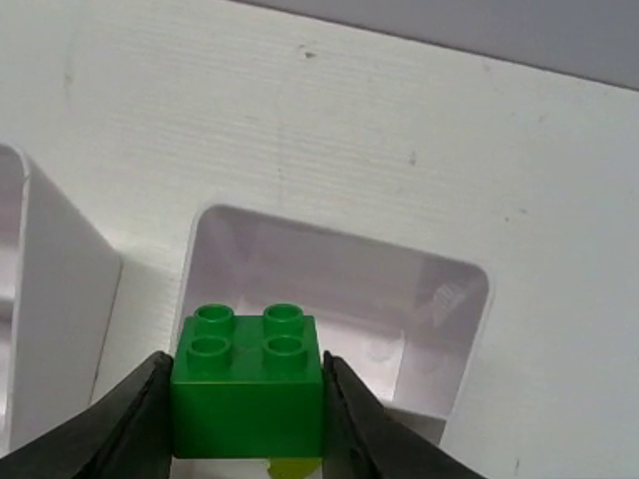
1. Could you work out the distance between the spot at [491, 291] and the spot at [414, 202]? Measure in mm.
~151 mm
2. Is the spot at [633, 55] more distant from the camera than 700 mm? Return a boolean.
false
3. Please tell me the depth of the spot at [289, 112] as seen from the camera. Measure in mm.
~360 mm
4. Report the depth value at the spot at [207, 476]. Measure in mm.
~301 mm
